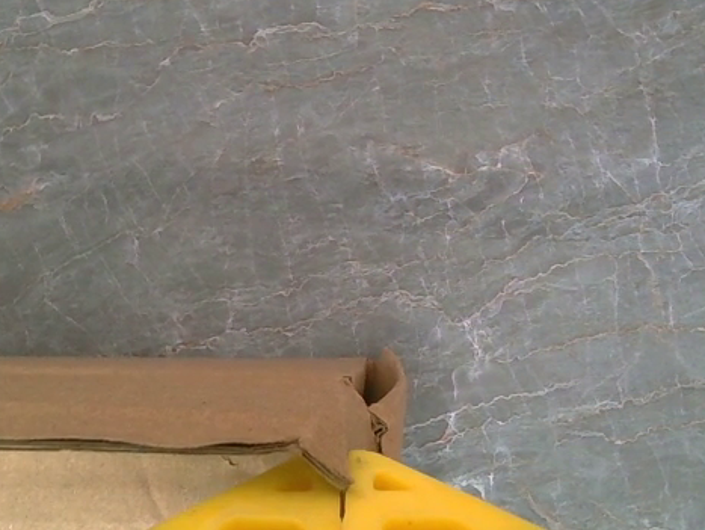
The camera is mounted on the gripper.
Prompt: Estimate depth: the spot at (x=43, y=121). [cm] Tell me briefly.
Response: The distance from the camera to the spot at (x=43, y=121) is 31.0 cm.

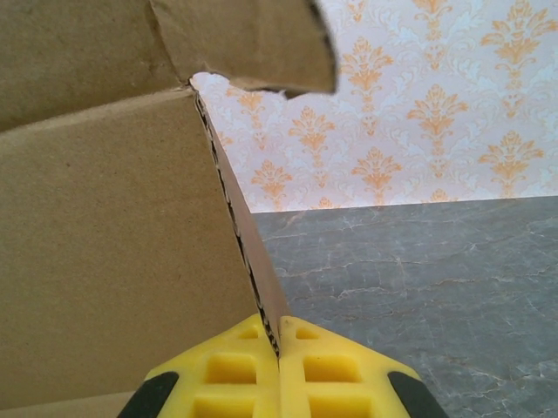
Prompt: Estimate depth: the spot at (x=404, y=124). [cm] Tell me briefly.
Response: The distance from the camera to the spot at (x=404, y=124) is 38.8 cm.

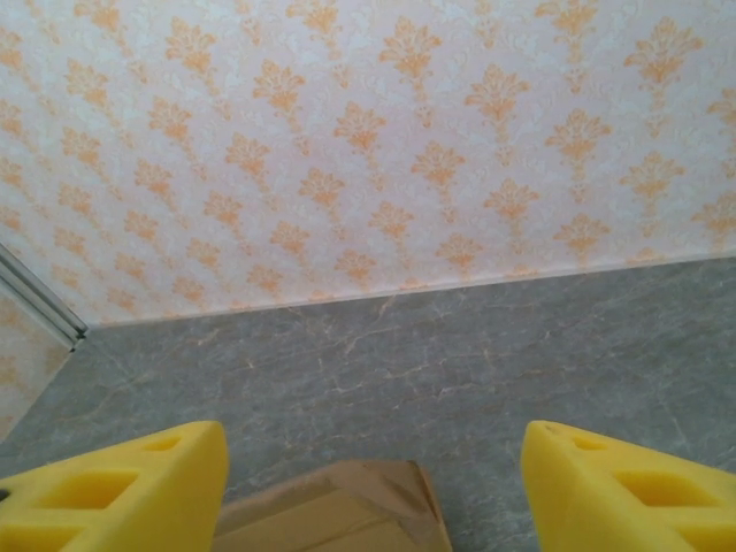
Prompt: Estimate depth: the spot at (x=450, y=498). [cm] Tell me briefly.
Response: The distance from the camera to the spot at (x=450, y=498) is 38.6 cm.

